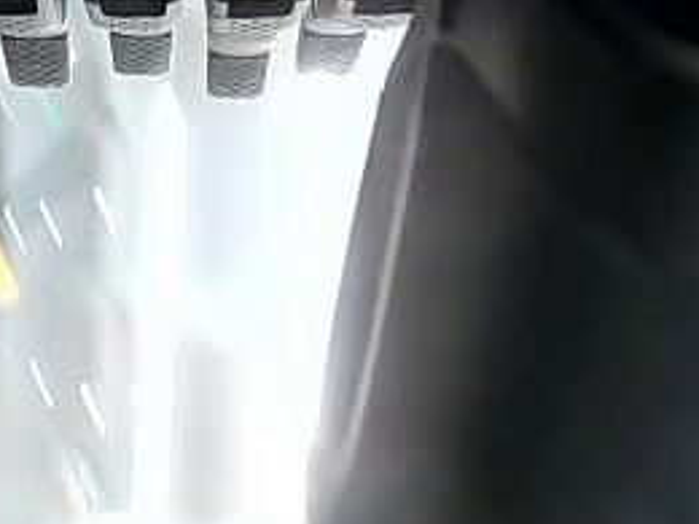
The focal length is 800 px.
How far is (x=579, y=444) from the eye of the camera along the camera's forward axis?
0.164ft

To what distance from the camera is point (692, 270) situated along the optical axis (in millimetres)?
45

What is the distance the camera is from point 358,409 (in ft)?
0.20

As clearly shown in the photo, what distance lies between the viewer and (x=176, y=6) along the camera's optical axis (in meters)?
0.13

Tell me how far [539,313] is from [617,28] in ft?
0.05

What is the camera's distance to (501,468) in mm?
53

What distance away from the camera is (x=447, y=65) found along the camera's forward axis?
53mm

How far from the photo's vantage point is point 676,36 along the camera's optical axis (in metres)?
0.04

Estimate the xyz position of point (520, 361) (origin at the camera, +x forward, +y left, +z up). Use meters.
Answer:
(0.050, -0.010, -0.006)

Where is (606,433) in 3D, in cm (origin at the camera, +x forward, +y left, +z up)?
(5.0, -1.4, -0.9)

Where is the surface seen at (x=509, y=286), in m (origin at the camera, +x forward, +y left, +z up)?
(0.050, -0.009, -0.001)

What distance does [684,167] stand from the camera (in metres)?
0.04

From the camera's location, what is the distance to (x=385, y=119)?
60 millimetres
